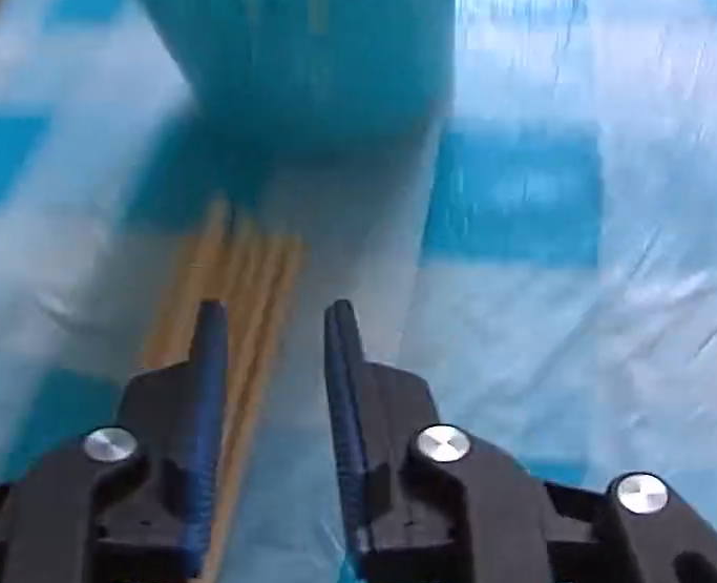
The segment joining the surface at x=644, y=155 and the surface at x=605, y=330 has a length of 3 inches.
The actual distance between the surface at x=295, y=575 and the surface at x=481, y=462 is close to 4 inches.
Seen from the camera, the surface at x=695, y=54 lies further off than the surface at x=481, y=462 by about 6 inches.
Going straight from the surface at x=132, y=339 to the surface at x=695, y=54 covers 10 inches.
From where the picture was taken, the surface at x=300, y=465 is about 7 inches away.
From the viewpoint of this photo, the surface at x=132, y=339 is 8 inches away.
In this image, the depth of the surface at x=644, y=155 is roughly 8 inches.
